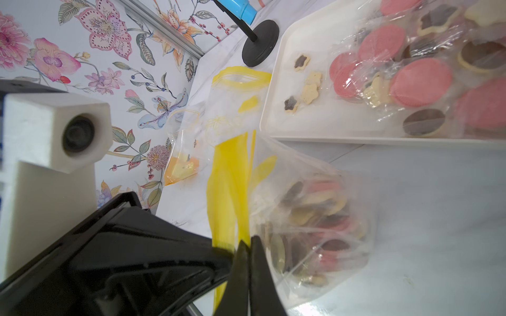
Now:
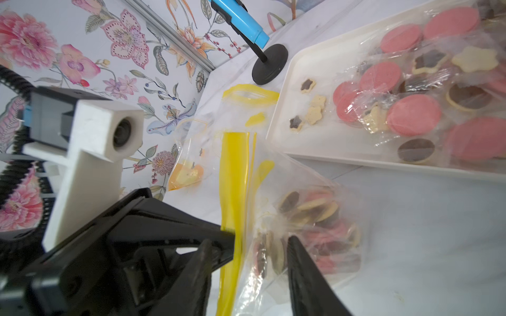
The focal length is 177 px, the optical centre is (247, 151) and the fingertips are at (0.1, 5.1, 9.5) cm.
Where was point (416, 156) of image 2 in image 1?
[425, 128]
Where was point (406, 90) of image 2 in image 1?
[411, 56]
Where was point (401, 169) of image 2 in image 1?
[408, 144]
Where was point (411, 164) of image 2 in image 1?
[419, 137]
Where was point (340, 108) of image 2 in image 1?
[337, 83]
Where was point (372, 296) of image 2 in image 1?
[381, 283]
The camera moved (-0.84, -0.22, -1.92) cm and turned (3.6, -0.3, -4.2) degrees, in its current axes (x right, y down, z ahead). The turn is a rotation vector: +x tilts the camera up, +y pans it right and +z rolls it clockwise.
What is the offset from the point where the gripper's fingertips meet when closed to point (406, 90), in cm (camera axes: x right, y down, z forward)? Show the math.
Same point in image 1: (411, 56)
Lens distortion: small
Corrected for the turn = (411, 56) rotated by (-3.6, 0.3, 4.2) degrees = (414, 81)
Parallax in y = 81 − 90 = -9 px, too small to triangulate
Depth by eye ≈ 20.8 cm
Right of the camera ≈ 18.8 cm
Down from the camera ≈ -6.6 cm
From the fingertips = (right, down, depth) − fingertips = (18.8, -6.6, 20.8) − (0.1, 5.1, 9.5) = (18.7, -11.7, 11.3) cm
Would closing now pinch that exact spot? no
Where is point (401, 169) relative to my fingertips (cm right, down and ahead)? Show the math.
Same point in image 1: (408, 144)
Lens distortion: small
Corrected for the turn = (408, 144) rotated by (-3.6, 0.3, 4.2) degrees = (410, 167)
Parallax in x = 410 − 401 = 9 px, too small to triangulate
Depth by eye ≈ 20.3 cm
Right of the camera ≈ 17.7 cm
Down from the camera ≈ 1.9 cm
From the fingertips = (right, down, depth) − fingertips = (17.7, 1.9, 20.3) − (0.1, 5.1, 9.5) = (17.6, -3.2, 10.8) cm
Would closing now pinch that exact spot? no
